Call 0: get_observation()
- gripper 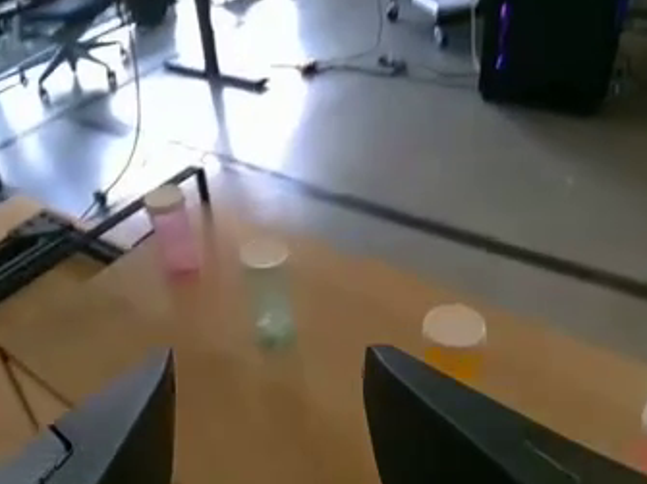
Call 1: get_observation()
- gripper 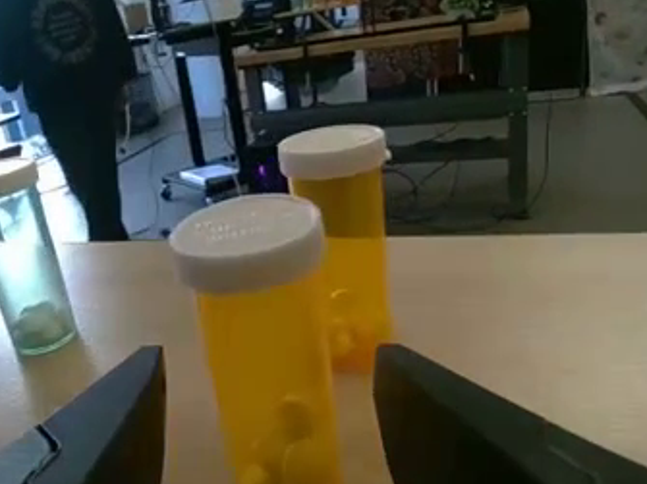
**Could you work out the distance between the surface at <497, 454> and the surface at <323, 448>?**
Around 0.2 ft.

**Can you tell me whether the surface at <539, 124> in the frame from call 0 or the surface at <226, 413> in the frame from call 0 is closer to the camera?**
The surface at <226, 413> in the frame from call 0 is nearer.

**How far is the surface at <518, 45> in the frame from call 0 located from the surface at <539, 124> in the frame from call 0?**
1.1 ft or so.

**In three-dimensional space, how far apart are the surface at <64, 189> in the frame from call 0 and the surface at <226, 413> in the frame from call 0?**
They're about 7.9 ft apart.

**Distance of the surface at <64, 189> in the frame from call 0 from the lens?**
It's roughly 8.2 ft from the lens.

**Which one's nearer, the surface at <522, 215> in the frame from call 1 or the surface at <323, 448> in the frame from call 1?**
The surface at <323, 448> in the frame from call 1 sits closer.

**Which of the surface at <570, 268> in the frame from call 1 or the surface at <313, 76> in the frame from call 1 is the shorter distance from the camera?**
The surface at <570, 268> in the frame from call 1 is nearer the lens.

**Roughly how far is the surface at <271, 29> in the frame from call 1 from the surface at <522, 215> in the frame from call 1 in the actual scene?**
They're about 4.8 ft apart.

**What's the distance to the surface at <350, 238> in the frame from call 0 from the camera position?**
Looks like 6.9 ft.

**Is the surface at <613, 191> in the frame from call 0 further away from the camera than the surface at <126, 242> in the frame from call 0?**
Yes.

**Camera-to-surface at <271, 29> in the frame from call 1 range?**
The depth is 10.1 ft.

